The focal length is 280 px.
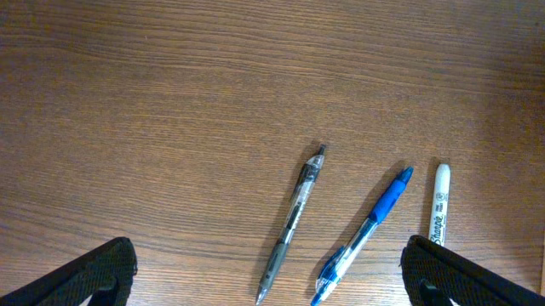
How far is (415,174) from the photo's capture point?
0.243 meters

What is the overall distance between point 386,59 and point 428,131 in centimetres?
7.5

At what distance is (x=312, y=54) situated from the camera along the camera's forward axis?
245 millimetres

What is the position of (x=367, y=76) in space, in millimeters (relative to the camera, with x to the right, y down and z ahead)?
(84, -69, 246)

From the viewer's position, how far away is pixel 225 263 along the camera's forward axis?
9.27 inches

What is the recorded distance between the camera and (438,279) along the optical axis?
0.075m

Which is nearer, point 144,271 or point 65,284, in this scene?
point 65,284

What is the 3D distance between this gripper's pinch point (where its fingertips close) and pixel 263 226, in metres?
0.145

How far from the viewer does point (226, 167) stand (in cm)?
23.9

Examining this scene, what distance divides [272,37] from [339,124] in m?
0.097

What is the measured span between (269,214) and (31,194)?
20.4 centimetres

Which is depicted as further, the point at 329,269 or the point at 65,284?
the point at 329,269

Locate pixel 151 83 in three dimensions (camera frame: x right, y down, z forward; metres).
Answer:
(-0.106, -0.061, 0.240)

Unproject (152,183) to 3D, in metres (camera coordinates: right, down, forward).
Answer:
(-0.104, 0.025, 0.236)

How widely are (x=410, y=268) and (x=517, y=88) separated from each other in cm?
25.8

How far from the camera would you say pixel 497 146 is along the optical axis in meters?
0.247

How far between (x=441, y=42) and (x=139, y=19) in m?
0.272

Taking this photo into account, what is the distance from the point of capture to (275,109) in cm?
24.2

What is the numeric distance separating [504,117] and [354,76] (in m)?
0.142

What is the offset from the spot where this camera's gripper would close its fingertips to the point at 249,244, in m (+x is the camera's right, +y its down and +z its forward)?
(-0.019, 0.044, 0.141)

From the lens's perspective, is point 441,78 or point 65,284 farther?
point 441,78

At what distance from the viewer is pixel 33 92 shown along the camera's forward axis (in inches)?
9.31

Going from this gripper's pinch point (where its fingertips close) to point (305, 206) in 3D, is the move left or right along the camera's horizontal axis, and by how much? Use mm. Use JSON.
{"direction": "right", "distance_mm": 29}

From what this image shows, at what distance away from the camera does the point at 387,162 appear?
24.3 centimetres

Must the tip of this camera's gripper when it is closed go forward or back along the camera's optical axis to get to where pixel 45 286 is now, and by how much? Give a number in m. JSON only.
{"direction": "back", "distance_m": 0.033}
